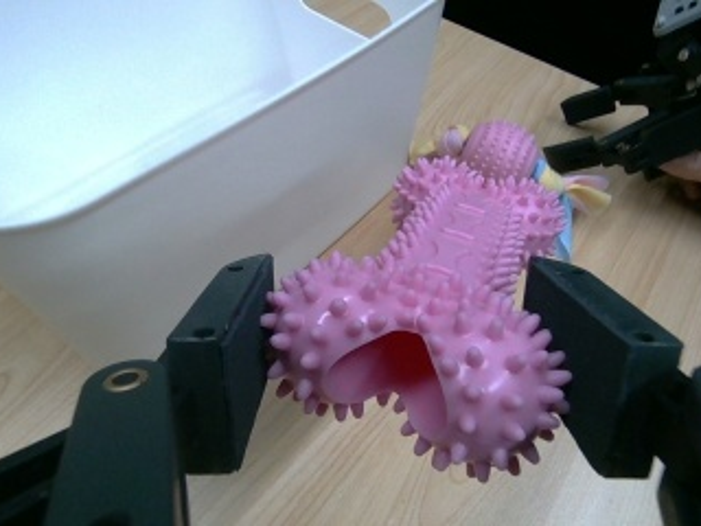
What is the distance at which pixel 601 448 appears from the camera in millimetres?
74

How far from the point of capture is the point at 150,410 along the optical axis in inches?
2.39

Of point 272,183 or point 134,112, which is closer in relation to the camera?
point 272,183

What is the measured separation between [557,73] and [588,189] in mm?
198

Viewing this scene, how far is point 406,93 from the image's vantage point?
263 mm

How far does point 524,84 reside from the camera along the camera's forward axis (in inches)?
17.75

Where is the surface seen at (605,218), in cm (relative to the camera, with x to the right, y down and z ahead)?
(19.3, -3.4, 35.7)

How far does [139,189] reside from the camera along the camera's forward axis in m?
0.151

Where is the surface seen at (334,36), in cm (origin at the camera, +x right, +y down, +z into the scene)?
(-1.1, -15.8, 33.0)

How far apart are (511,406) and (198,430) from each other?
4.9cm

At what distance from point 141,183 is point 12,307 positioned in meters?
0.194

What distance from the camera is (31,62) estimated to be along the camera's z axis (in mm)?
268

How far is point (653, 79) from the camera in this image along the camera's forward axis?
13.97 inches

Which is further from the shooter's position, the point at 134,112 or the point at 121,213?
the point at 134,112

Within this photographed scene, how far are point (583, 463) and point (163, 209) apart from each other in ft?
0.803

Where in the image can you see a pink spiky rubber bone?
(437, 316)

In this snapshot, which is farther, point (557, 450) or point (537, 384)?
point (557, 450)

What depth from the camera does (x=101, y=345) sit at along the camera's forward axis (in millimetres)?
200
